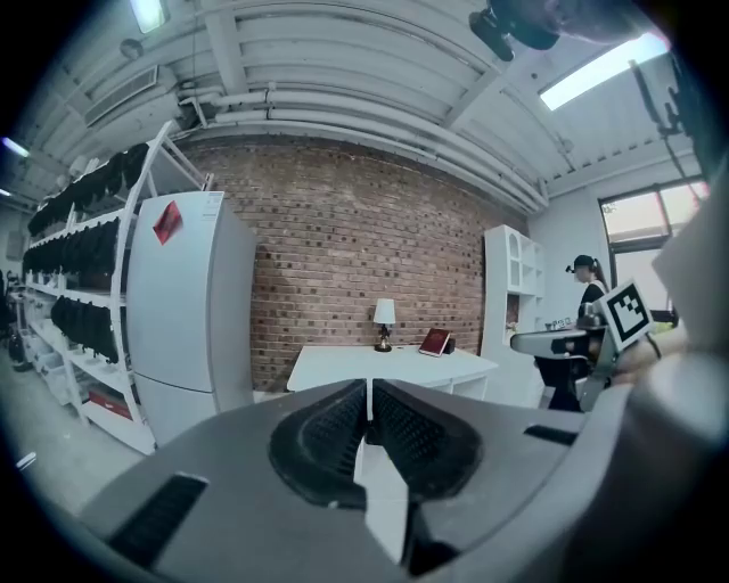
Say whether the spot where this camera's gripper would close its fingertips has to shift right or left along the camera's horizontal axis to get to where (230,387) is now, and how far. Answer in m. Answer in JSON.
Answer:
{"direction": "left", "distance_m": 0.730}

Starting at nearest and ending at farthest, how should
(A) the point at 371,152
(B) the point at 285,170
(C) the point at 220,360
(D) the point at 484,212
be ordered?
(C) the point at 220,360 < (B) the point at 285,170 < (A) the point at 371,152 < (D) the point at 484,212

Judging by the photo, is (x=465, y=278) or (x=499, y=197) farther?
(x=499, y=197)

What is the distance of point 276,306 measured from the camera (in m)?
1.14

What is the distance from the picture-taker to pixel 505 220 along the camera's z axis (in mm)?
1810

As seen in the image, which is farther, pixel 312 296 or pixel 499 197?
pixel 499 197

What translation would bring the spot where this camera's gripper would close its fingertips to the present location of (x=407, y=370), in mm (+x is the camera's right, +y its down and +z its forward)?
(206, 369, 758)

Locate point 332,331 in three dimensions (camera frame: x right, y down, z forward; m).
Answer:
(-0.262, 0.292, 1.237)

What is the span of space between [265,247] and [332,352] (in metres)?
0.88

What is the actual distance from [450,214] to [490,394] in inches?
72.47

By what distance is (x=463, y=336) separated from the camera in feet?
5.11

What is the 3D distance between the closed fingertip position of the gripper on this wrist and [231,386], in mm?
1048

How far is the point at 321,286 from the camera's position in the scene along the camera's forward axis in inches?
48.18

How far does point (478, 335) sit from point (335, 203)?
1888 millimetres

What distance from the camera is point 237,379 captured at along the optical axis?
30.98 inches

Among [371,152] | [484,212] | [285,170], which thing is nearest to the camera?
[285,170]

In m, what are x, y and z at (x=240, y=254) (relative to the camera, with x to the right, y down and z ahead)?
(-0.701, -0.211, 0.815)

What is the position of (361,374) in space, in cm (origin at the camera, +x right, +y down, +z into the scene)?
(-2.9, 40.8, 80.9)

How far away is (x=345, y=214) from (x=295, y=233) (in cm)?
41.3

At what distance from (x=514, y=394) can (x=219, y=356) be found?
2106 millimetres

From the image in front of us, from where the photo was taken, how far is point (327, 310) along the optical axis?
1.23 meters

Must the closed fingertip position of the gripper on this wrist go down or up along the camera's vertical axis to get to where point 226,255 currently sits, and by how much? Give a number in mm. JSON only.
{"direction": "up", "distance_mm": 226}

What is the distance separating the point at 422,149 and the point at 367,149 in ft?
1.68

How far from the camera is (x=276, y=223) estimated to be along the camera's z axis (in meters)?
1.14

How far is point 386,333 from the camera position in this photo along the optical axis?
123.1 cm

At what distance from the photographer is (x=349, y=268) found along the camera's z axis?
1.28 meters

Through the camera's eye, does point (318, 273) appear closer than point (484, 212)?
Yes
